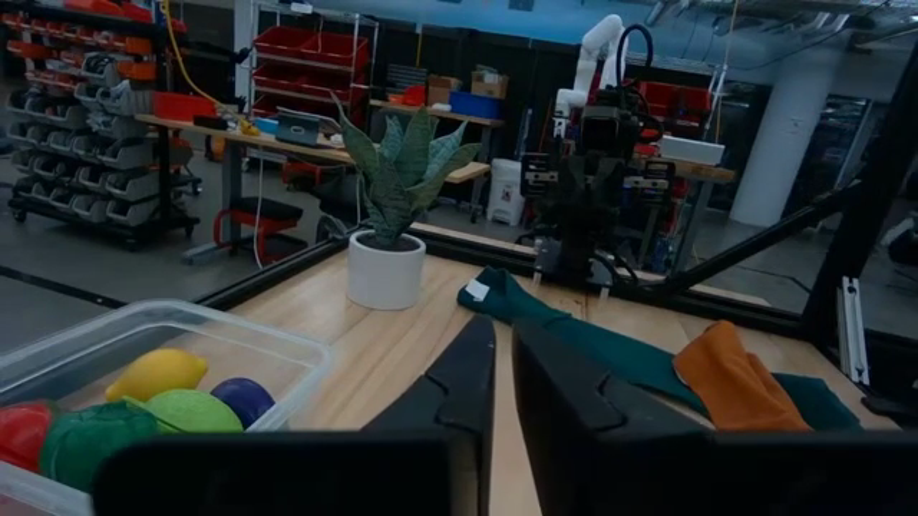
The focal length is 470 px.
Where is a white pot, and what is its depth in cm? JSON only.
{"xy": [383, 271], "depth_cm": 56.1}
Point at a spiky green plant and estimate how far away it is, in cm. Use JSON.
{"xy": [406, 166], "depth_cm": 55.1}
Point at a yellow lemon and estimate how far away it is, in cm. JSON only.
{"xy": [167, 370], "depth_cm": 33.6}
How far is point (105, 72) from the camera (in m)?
2.591
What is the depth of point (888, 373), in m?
0.607
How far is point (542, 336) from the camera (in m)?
0.094
